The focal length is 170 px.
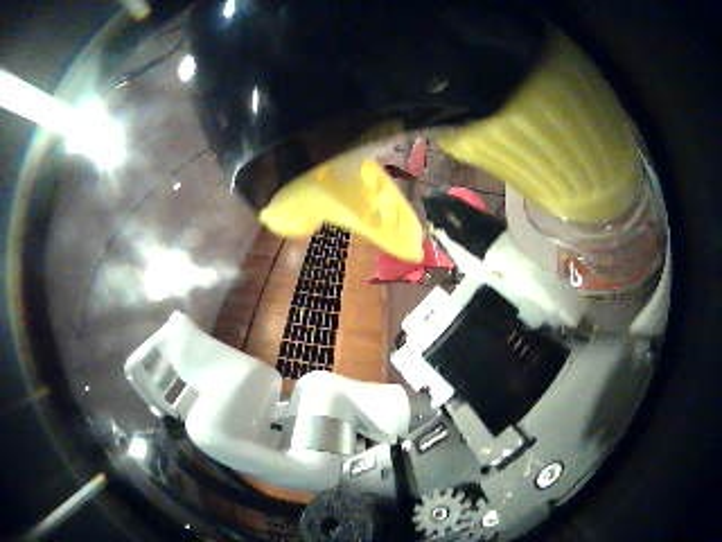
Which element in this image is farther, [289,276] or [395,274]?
[289,276]

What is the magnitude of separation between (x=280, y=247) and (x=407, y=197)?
2.648 m

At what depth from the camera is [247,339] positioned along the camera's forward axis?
7.657 ft

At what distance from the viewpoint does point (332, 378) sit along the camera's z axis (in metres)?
0.217

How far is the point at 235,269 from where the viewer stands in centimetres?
285.2

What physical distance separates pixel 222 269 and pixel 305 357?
204.3cm

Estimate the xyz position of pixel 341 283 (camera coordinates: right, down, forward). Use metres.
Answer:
(-0.321, 0.314, 3.234)

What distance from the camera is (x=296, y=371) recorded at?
228.4cm

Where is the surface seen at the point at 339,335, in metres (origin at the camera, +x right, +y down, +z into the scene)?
(-0.317, 1.127, 2.714)

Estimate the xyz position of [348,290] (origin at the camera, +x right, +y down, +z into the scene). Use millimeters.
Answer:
(-191, 435, 3180)

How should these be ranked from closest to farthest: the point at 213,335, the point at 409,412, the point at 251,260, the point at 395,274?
the point at 409,412 → the point at 395,274 → the point at 213,335 → the point at 251,260

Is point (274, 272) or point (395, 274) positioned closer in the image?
point (395, 274)

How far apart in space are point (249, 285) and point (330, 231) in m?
2.072

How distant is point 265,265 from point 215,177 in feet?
5.985

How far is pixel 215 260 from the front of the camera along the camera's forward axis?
2.290 meters

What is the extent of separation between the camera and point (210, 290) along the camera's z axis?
2247mm

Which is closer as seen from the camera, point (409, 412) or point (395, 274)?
point (409, 412)

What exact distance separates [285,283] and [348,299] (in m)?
1.199

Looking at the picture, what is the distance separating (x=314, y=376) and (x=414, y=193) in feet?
8.769

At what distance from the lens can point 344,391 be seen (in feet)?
0.651

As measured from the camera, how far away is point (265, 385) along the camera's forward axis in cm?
17.8

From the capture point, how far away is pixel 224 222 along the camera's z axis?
7.665ft

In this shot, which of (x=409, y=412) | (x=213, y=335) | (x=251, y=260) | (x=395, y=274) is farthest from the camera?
(x=251, y=260)
